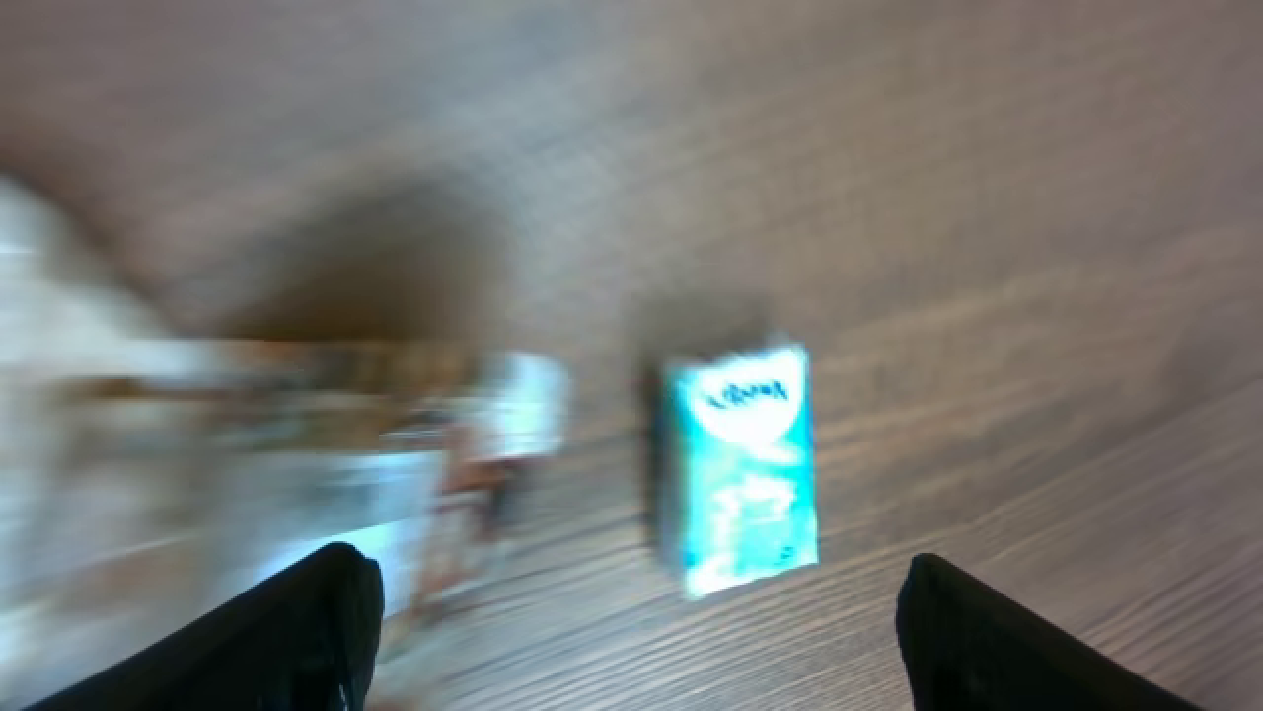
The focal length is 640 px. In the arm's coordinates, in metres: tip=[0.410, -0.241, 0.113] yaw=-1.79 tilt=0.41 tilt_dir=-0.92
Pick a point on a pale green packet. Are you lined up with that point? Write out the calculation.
Pale green packet: pixel (739, 500)
Spot straight below the gripper: (533, 410)
Error right in the picture ≈ 0.058 m
Error up in the picture ≈ -0.024 m
Picture right, in the arm's axes = (cos(yaw), sin(yaw)) = (cos(-1.79), sin(-1.79)) = (-0.217, -0.976)
Picture up, in the arm's axes = (-sin(yaw), cos(yaw)) = (0.976, -0.217)
Move = error right * picture right + error up * picture up = 0.058 * (-0.217, -0.976) + (-0.024) * (0.976, -0.217) = (-0.036, -0.051) m
New position = tip + move = (0.410, -0.241) + (-0.036, -0.051) = (0.374, -0.292) m
Distance to move = sqrt((-0.036)^2 + (-0.051)^2) = 0.062 m
Lined up (within 0.02 m)? 0.062 >= 0.02, so no
